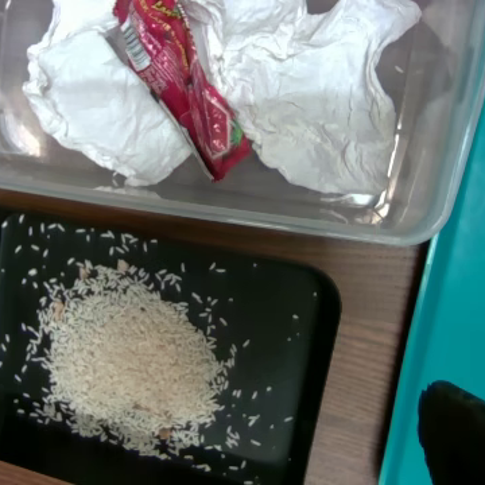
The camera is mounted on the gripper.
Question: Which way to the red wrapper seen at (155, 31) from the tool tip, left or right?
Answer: Left, no doubt.

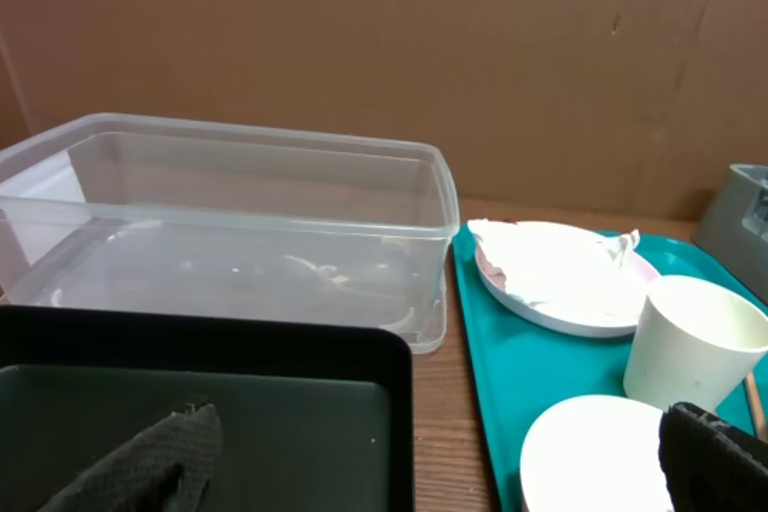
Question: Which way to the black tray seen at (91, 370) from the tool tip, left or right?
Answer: Left, no doubt.

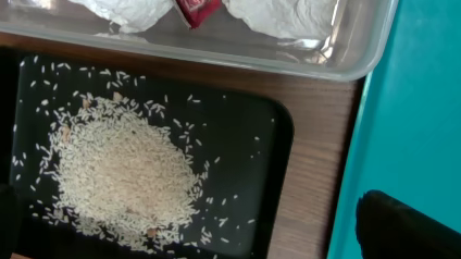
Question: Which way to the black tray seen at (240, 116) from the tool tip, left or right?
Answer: Right, no doubt.

